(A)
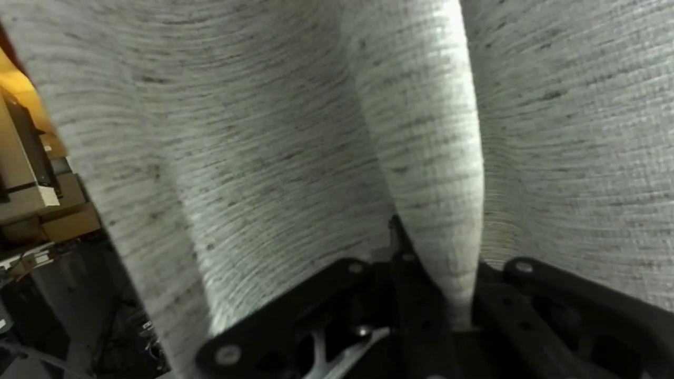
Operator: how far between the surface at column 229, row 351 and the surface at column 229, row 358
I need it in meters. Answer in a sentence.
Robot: distance from the surface at column 229, row 351 to the surface at column 229, row 358 is roughly 0.002 metres
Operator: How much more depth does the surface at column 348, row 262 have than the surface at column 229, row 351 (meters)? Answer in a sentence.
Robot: Relative to the camera, the surface at column 348, row 262 is deeper than the surface at column 229, row 351 by 0.034 metres.
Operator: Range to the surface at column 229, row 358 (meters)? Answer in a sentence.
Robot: In this image, the depth of the surface at column 229, row 358 is roughly 0.085 metres.
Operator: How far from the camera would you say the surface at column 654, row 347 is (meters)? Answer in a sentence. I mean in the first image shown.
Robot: In camera coordinates, the surface at column 654, row 347 has a depth of 0.090 metres.
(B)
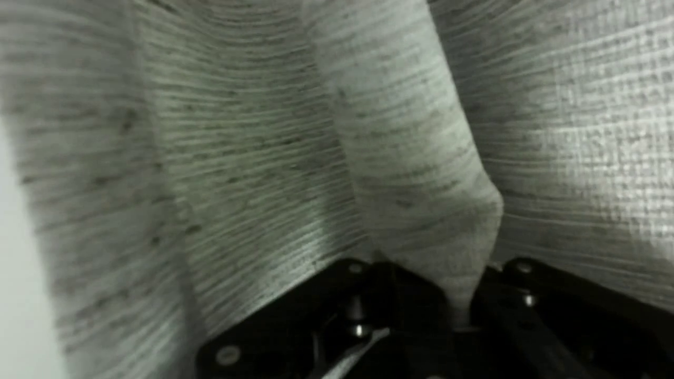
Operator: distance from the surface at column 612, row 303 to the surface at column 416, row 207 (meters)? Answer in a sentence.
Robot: The estimated distance from the surface at column 416, row 207 to the surface at column 612, row 303 is 0.057 metres.
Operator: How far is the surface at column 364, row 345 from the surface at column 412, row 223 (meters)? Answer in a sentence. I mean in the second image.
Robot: The surface at column 364, row 345 and the surface at column 412, row 223 are 0.041 metres apart.
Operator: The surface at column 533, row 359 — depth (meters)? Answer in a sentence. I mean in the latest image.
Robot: Measured from the camera, the surface at column 533, row 359 is 0.075 metres away.
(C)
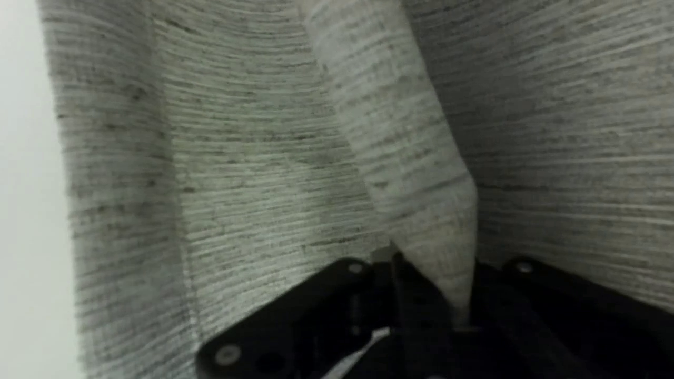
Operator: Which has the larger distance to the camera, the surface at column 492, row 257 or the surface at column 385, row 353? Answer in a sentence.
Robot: Ranking the surface at column 492, row 257 and the surface at column 385, row 353 by depth, the farther comes out as the surface at column 492, row 257.
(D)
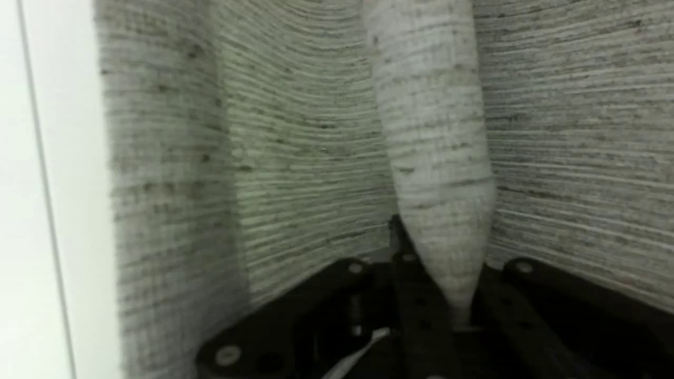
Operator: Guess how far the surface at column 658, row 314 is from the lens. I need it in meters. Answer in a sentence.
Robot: From the viewpoint of this photo, the surface at column 658, row 314 is 0.098 metres away.
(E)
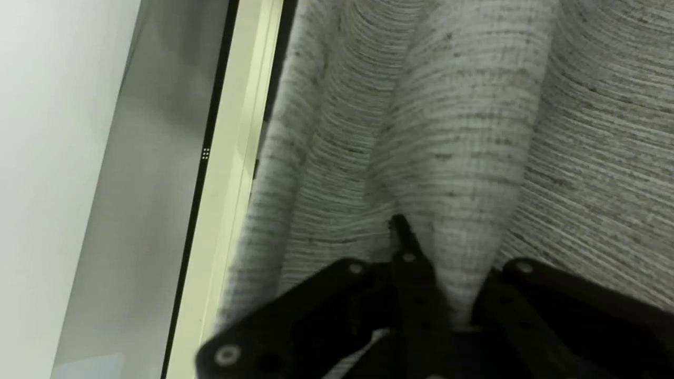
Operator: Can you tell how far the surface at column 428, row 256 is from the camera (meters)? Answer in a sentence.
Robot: By my estimate, the surface at column 428, row 256 is 0.127 metres from the camera.
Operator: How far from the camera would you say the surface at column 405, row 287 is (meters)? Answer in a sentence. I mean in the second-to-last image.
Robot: The image puts the surface at column 405, row 287 at a depth of 0.103 metres.
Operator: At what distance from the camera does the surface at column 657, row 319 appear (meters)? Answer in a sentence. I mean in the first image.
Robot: The estimated depth of the surface at column 657, row 319 from the camera is 0.096 metres.
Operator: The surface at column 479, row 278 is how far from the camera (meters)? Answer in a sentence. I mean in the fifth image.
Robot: The surface at column 479, row 278 has a depth from the camera of 0.107 metres.
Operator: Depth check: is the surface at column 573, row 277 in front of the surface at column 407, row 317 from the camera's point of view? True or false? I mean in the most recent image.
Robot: false
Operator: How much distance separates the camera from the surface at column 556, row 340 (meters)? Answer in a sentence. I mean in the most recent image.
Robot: By my estimate, the surface at column 556, row 340 is 0.082 metres from the camera.
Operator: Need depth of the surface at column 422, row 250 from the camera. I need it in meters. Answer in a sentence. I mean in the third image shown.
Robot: Relative to the camera, the surface at column 422, row 250 sits at a depth of 0.111 metres.
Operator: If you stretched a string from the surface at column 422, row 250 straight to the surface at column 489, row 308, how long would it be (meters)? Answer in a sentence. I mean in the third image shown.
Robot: Measured point to point, the surface at column 422, row 250 and the surface at column 489, row 308 are 0.024 metres apart.
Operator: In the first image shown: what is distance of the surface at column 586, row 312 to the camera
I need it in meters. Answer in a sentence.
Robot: The surface at column 586, row 312 appears at a camera distance of 0.103 metres.
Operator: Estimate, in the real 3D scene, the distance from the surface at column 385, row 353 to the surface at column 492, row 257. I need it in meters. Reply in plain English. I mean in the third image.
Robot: Straight-line distance, the surface at column 385, row 353 to the surface at column 492, row 257: 0.079 metres.
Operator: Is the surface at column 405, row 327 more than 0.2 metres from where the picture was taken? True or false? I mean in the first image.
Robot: false
